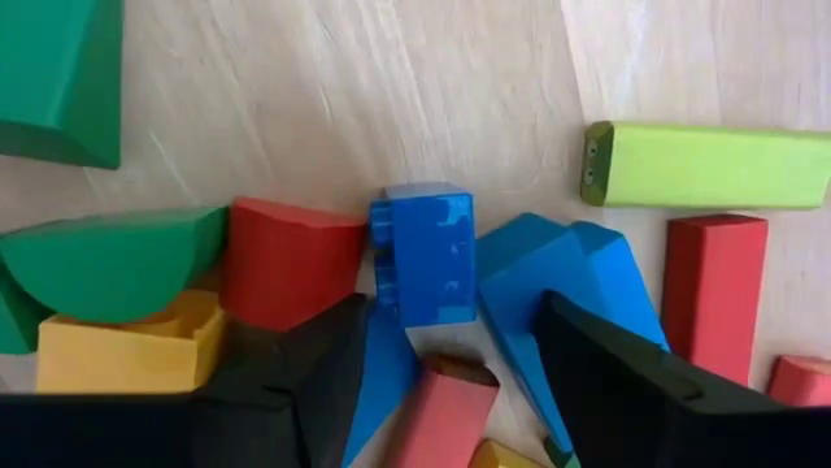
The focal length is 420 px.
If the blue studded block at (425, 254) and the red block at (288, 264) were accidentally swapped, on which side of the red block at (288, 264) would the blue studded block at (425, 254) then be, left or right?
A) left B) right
A
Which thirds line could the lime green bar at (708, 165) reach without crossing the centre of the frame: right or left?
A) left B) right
B
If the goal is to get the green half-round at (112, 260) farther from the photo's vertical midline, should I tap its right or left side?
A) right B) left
A
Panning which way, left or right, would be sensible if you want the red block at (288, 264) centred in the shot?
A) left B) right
A
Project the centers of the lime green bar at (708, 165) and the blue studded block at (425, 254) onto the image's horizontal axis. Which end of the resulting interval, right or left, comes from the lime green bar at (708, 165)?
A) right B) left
A
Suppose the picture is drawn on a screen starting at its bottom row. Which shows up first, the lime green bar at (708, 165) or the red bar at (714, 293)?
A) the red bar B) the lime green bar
A
